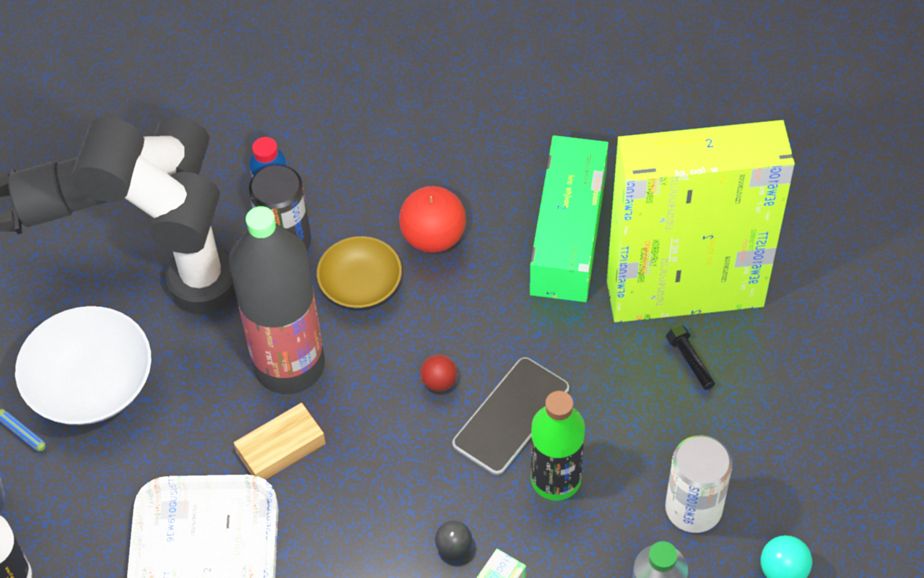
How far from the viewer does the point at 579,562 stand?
2.127m

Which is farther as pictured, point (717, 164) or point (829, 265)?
point (829, 265)

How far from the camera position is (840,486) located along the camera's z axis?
2171mm

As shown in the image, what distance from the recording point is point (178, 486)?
2.178 meters

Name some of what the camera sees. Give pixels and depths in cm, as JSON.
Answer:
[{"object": "phone", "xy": [507, 416], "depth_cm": 222.2}, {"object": "can", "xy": [698, 483], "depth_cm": 204.3}]

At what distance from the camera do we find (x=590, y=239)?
228.2 cm

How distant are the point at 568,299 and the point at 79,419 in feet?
2.018

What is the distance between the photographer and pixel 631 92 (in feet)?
8.178

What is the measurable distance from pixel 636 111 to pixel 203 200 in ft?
2.040

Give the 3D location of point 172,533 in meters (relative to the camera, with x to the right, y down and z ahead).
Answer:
(-0.336, 0.283, 2.155)

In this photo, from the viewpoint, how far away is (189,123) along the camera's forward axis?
2.280 meters

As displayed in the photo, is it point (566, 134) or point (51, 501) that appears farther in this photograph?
point (566, 134)

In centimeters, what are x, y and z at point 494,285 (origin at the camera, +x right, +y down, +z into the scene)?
(4.0, -0.4, 233.2)

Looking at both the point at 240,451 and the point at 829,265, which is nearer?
the point at 240,451

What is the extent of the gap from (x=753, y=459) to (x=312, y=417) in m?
0.524

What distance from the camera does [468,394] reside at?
2249mm

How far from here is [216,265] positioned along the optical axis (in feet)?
7.506

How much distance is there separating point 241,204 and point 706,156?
25.88 inches
